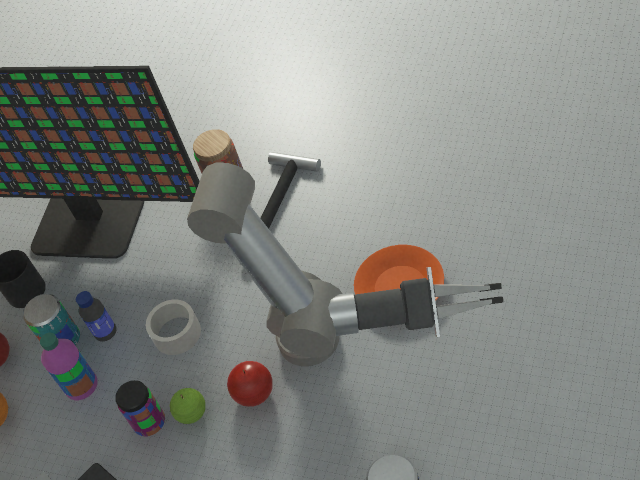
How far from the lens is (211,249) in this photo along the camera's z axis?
2201 millimetres

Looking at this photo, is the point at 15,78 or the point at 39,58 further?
the point at 39,58

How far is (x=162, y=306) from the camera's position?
6.814 ft

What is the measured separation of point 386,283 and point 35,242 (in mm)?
765

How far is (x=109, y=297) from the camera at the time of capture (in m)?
2.178

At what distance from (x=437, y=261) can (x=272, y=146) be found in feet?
1.640

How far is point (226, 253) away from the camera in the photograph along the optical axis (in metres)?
2.187

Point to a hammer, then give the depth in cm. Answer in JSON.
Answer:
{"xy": [285, 179], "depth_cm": 224.4}

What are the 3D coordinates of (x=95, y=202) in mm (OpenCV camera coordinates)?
(-468, -78, 2277)

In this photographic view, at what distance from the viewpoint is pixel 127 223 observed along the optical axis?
89.62 inches

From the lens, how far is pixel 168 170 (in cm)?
209.3

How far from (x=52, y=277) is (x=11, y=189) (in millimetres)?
201

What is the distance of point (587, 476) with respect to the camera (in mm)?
1756

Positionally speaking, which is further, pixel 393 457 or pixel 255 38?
pixel 255 38

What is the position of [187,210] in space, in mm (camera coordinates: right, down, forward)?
(-277, -62, 2279)

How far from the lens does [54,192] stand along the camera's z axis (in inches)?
87.65

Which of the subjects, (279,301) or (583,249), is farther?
(583,249)

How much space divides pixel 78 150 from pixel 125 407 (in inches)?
20.57
